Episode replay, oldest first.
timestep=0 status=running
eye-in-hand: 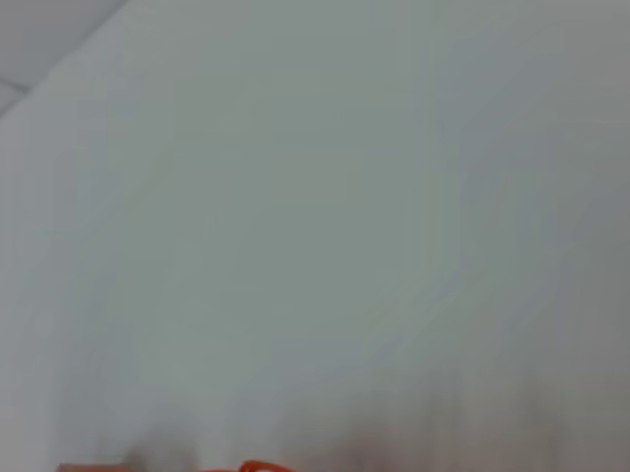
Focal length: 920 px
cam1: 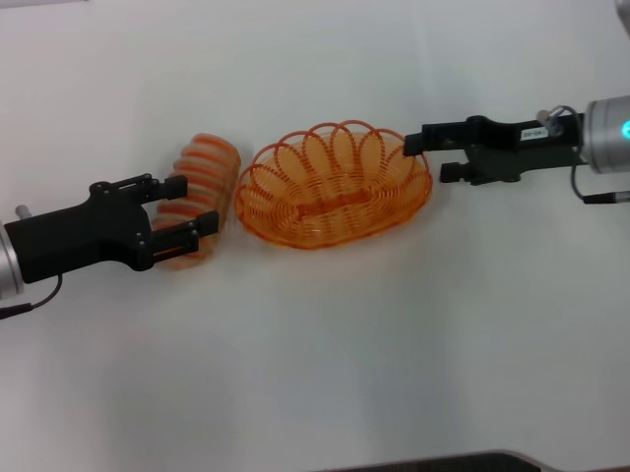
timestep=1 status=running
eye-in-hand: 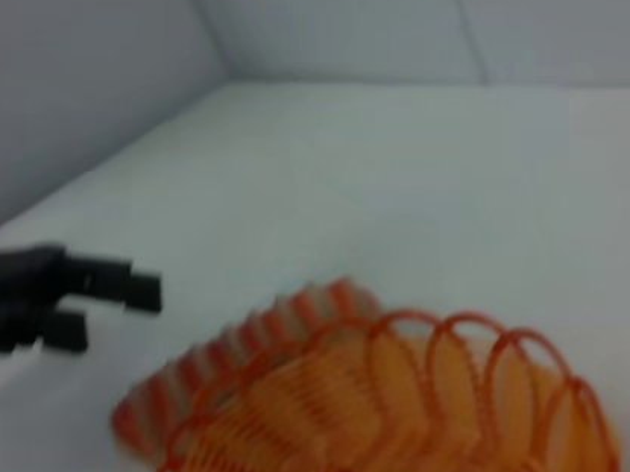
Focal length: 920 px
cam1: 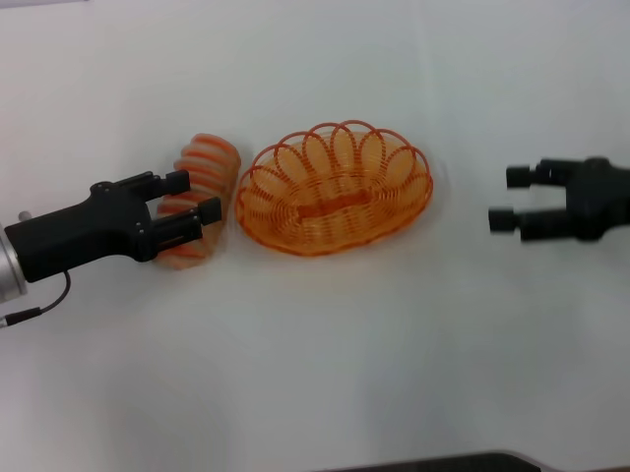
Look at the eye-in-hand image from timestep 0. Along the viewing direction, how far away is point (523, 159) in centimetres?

26.7

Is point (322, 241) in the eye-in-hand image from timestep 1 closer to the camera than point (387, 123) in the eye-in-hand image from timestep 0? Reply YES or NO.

NO

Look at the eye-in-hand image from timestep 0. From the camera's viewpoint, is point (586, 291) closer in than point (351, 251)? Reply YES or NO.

YES

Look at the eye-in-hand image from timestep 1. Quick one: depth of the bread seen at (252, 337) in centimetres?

45.1

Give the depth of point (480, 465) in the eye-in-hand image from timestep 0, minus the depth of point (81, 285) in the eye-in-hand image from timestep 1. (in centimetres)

-18.8

